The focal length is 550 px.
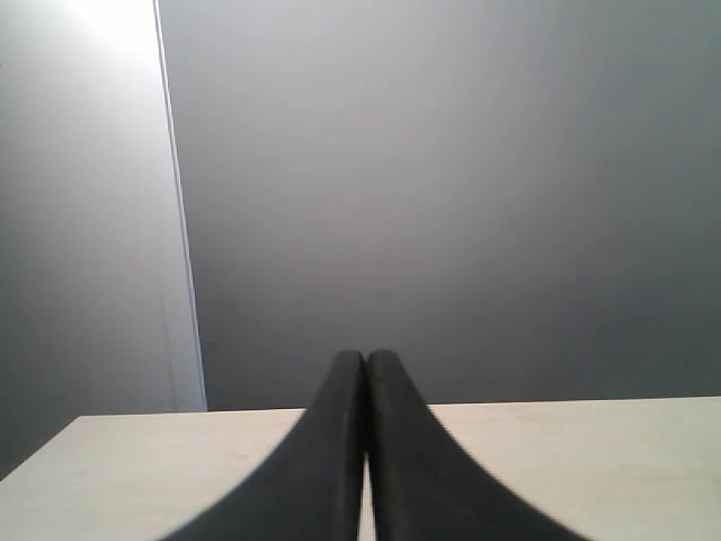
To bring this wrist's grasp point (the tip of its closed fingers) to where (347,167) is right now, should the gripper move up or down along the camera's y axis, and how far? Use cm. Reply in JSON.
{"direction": "up", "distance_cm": 12.7}

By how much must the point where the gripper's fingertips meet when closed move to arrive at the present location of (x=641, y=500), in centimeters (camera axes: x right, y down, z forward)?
(20.4, 15.4, 28.7)

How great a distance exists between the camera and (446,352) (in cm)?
72.7

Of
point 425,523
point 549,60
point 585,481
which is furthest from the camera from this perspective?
point 549,60

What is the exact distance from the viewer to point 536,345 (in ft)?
2.366

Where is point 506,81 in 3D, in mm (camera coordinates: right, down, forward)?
(173, -191, 650)

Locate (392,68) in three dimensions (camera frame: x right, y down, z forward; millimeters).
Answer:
(40, -206, 647)

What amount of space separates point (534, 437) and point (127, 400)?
1.783 feet

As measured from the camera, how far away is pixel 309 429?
0.086 metres

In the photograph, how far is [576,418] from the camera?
0.523 metres

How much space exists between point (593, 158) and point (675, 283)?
193 mm

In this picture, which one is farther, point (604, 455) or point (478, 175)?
point (478, 175)

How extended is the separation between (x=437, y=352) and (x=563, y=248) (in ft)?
0.678

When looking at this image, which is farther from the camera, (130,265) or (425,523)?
(130,265)

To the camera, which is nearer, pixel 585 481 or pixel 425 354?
pixel 585 481

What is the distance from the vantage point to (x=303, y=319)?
725 millimetres

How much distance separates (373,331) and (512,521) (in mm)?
667

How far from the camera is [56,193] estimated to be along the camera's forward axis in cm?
70.3

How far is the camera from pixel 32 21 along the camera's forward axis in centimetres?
65.8

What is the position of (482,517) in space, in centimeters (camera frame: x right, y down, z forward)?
(1.4, 3.0, 6.2)

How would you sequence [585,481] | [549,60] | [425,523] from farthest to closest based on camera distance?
1. [549,60]
2. [585,481]
3. [425,523]

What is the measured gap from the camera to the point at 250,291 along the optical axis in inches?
28.17

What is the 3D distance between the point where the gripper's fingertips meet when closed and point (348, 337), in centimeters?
61.5

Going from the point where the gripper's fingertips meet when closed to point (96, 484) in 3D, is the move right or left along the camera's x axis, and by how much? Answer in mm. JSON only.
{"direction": "left", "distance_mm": 218}

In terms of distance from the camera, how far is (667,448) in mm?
472

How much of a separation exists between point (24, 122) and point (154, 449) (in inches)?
17.36

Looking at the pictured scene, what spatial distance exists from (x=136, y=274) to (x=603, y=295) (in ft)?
1.953
